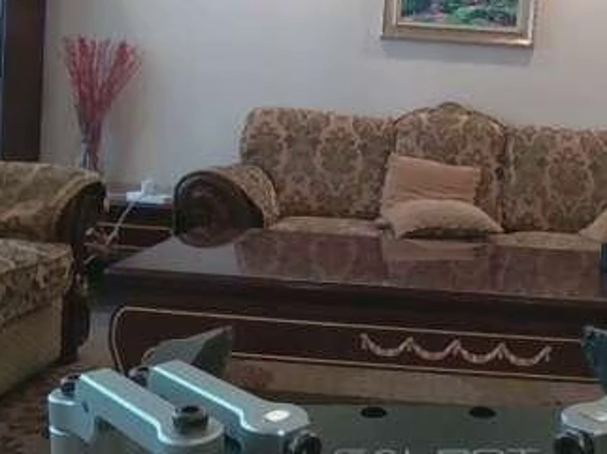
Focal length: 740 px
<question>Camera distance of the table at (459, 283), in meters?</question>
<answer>1.839 meters</answer>
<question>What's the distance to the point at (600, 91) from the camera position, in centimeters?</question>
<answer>369.3 centimeters</answer>
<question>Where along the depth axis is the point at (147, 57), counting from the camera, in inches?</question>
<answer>157.2 inches</answer>
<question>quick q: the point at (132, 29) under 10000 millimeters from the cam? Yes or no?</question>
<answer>yes</answer>
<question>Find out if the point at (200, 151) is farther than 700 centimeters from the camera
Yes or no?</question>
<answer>no</answer>
